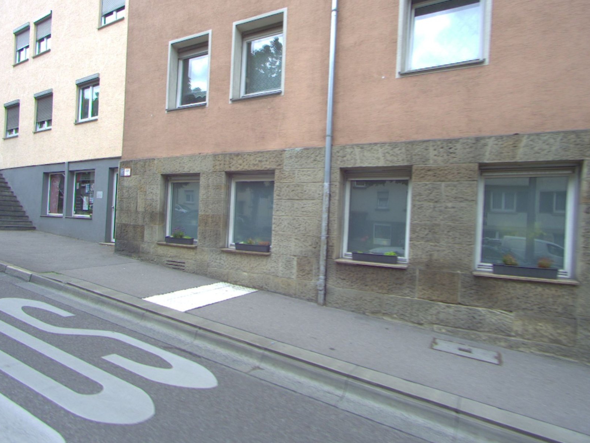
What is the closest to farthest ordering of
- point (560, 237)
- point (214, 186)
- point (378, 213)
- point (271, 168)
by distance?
point (560, 237) → point (378, 213) → point (271, 168) → point (214, 186)

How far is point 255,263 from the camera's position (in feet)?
23.1

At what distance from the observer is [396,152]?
19.6 ft

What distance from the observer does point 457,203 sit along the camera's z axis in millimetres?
5526

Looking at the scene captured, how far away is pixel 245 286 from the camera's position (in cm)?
712

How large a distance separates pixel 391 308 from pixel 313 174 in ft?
8.38

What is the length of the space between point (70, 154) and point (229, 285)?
844 centimetres

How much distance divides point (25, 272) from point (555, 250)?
28.7ft

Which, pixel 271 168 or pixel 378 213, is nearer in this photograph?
pixel 378 213

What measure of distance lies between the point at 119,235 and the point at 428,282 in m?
7.23

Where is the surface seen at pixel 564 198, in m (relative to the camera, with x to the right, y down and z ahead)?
(3.76, -0.30, 5.29)

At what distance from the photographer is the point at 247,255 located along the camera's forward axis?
23.4 feet

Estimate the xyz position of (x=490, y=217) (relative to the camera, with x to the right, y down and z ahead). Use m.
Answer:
(2.96, -0.05, 5.68)

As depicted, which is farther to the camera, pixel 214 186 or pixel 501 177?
pixel 214 186

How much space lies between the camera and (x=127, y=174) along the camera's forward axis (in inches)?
348

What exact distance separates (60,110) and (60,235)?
4131 mm

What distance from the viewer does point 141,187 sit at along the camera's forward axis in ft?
28.3

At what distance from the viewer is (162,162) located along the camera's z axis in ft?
27.3

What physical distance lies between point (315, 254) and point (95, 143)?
8467mm

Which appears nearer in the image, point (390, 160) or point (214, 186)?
point (390, 160)

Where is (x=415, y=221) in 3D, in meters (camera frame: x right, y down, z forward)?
(1.87, 0.01, 5.79)

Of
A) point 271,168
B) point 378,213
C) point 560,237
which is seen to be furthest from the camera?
point 271,168

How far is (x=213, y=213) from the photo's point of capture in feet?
24.8
